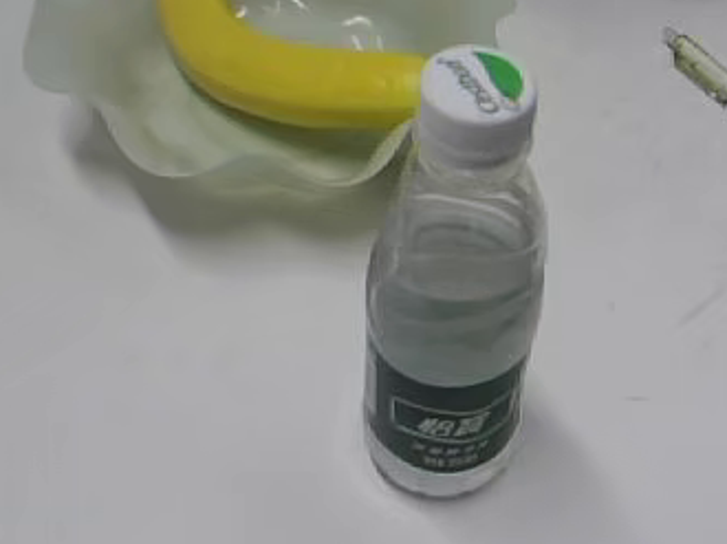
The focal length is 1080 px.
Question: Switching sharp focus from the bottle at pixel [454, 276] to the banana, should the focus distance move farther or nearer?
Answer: farther

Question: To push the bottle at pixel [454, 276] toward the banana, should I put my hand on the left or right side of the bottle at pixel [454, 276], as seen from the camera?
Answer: right

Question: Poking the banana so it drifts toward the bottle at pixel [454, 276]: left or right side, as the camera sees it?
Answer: left

